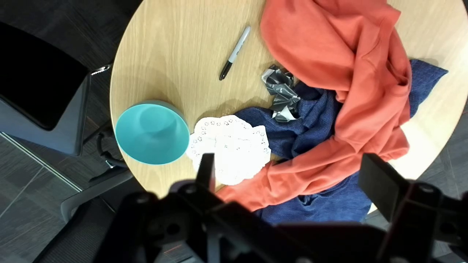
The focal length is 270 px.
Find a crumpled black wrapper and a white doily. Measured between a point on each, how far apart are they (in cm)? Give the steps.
Crumpled black wrapper: pixel (281, 93), depth ≈ 62.0 cm
White doily: pixel (234, 150), depth ≈ 70.2 cm
Offset across the image ≈ 17.6 cm
Depth offset = 70.2 − 62.0 = 8.2 cm
Distance = √(offset across the image² + depth offset²) = √(17.6² + 8.2²) = 19.4 cm
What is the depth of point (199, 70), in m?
0.603
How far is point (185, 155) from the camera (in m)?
0.729
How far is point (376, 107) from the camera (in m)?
0.582
